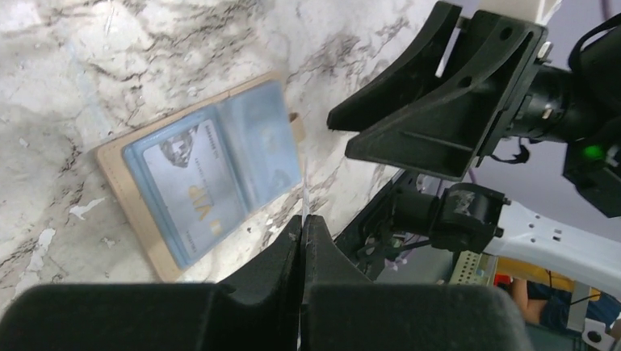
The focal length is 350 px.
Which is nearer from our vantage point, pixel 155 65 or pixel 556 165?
pixel 155 65

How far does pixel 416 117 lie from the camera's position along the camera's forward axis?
212 mm

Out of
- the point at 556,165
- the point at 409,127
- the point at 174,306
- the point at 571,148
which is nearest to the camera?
the point at 174,306

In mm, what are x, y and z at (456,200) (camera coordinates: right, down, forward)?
(190, 33, 447)

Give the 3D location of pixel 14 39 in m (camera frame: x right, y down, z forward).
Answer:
(-0.136, -0.062, 0.165)

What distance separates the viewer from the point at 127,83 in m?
0.206

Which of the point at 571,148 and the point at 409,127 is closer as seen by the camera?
the point at 409,127

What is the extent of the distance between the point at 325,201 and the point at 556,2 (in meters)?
0.262

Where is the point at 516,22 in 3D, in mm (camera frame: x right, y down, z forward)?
(112, -83, 186)

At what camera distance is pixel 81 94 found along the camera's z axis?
0.619 feet

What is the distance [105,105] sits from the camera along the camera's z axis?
7.80 inches

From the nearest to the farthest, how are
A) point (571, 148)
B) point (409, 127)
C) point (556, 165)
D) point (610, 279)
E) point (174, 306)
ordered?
point (174, 306) → point (409, 127) → point (571, 148) → point (610, 279) → point (556, 165)

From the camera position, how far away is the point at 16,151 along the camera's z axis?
170 millimetres

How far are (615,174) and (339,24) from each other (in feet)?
0.904

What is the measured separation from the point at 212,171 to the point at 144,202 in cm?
5.1

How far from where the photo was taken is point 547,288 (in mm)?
1435

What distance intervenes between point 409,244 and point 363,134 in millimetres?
406

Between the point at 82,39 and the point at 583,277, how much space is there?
1.730ft

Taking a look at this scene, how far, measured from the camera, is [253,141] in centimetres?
27.6

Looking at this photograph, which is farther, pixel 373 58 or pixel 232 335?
pixel 373 58

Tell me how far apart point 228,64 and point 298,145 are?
0.106 m

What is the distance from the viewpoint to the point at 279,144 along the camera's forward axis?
29.6 centimetres

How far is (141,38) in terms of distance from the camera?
209 millimetres
